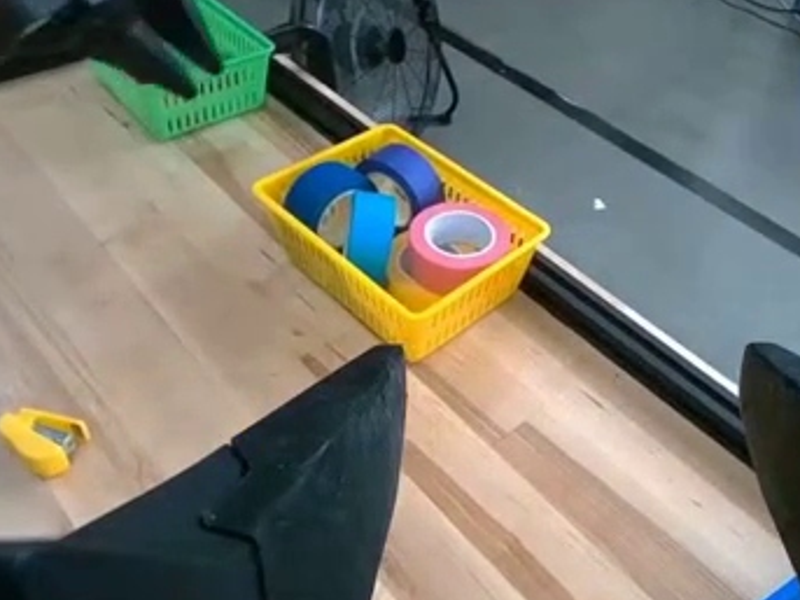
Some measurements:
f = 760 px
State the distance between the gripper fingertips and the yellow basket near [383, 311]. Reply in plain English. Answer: I estimate 12.7 inches.
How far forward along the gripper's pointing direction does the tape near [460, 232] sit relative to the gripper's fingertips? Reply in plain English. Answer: 13.3 inches ahead.
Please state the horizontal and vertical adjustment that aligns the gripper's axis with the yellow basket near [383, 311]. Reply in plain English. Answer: The gripper should go 3.3 inches to the left and 5.0 inches down.
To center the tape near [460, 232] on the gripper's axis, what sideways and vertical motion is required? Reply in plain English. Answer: The in-plane displacement from the gripper axis to the tape near [460, 232] amounts to 1.7 inches to the left and 3.9 inches down.
